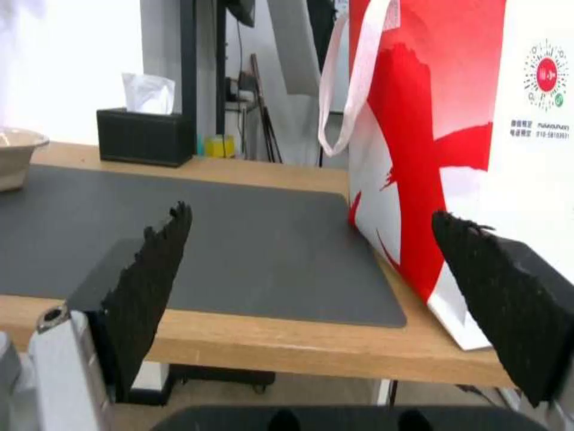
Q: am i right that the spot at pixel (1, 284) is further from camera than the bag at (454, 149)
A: yep
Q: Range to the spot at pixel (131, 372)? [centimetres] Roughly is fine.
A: 8 centimetres
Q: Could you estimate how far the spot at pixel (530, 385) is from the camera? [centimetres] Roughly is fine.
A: 8 centimetres
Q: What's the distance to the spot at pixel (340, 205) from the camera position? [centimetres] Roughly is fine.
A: 60 centimetres
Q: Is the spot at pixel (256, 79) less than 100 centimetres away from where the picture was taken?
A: nope
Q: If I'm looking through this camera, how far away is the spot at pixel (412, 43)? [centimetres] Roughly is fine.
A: 28 centimetres
